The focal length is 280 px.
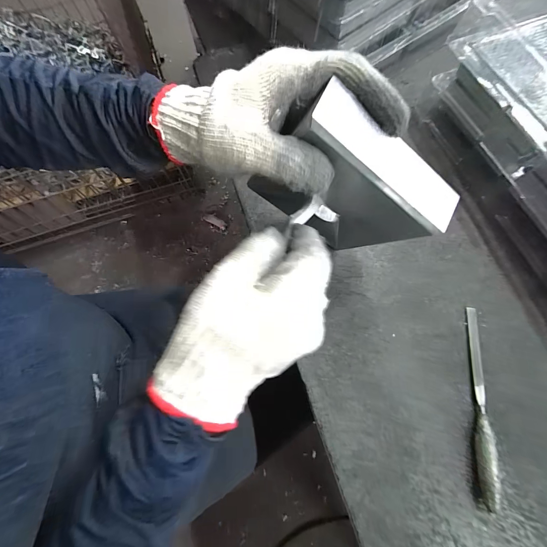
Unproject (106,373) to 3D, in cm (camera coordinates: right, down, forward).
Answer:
(-16.5, 9.8, 27.5)

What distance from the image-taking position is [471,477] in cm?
26.1

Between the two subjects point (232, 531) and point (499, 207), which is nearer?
point (499, 207)

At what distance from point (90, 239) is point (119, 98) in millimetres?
1083

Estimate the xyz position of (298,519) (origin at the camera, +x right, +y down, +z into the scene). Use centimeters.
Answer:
(7.6, 76.3, 87.9)

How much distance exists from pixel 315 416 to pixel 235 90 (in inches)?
11.27

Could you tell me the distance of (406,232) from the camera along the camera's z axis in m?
0.230

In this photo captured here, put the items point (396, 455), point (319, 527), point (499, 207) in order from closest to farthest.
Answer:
point (396, 455) → point (499, 207) → point (319, 527)

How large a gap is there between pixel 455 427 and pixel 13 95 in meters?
0.486

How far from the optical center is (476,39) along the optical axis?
1.045ft

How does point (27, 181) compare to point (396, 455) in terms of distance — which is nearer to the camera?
point (396, 455)

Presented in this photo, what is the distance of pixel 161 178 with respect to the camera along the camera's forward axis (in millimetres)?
1006

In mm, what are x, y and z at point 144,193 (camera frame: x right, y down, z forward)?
(-465, -287, 999)

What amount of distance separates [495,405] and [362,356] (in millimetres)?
130

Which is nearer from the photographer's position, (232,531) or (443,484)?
(443,484)

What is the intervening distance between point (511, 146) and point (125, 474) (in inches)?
18.35

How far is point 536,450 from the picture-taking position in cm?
26.6

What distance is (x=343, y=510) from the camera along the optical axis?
2.860 feet

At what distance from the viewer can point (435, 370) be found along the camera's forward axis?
0.289 metres

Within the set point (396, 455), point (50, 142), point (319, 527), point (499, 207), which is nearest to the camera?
point (50, 142)

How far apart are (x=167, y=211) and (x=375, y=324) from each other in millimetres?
1094

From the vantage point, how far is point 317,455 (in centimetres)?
92.1

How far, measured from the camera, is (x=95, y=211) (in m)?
1.007
